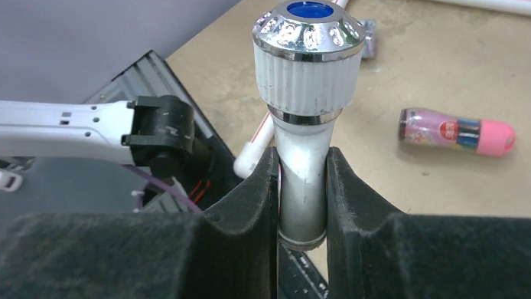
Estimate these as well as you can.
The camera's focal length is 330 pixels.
Tell me the width of the pink-capped cylinder at (429,128) in the real world. Measure in meters.
Approximately 0.037 m.
